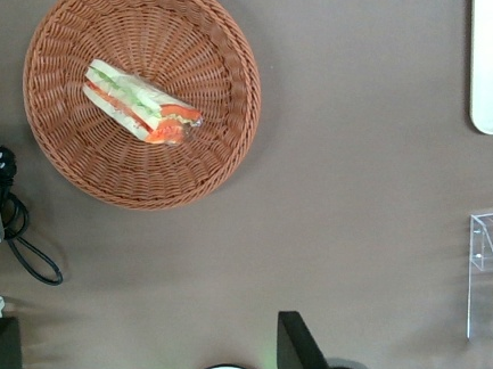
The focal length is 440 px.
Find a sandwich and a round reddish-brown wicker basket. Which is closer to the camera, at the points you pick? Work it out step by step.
Sandwich: pixel (141, 104), depth ≈ 48.6 cm
Round reddish-brown wicker basket: pixel (187, 26), depth ≈ 55.3 cm
Depths: 48.6 < 55.3
Closer to the camera: sandwich
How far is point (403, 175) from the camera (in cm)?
61.5
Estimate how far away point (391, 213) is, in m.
0.635
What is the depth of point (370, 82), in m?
0.574
